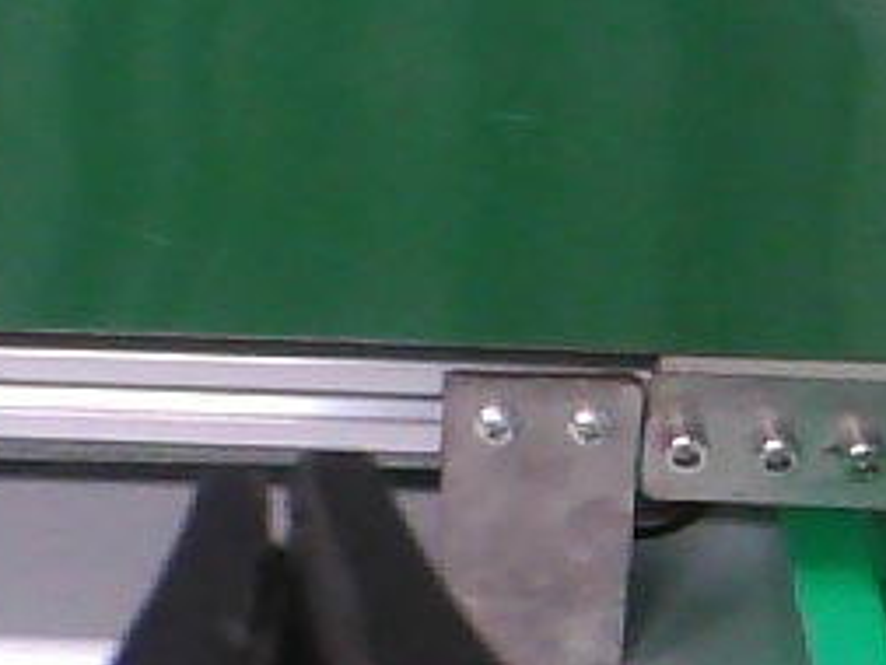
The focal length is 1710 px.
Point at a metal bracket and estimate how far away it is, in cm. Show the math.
Location: (537, 442)
Edge pixels: (443, 523), (632, 523)
Apparent size = 632 − 443 = 189 px
True size ≈ 3.3 cm
Depth = focal length × true size / apparent size = 1710 × 3.3 / 189 = 29.9 cm
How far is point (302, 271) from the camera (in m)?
0.31
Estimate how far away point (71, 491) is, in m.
0.37
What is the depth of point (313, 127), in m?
0.36
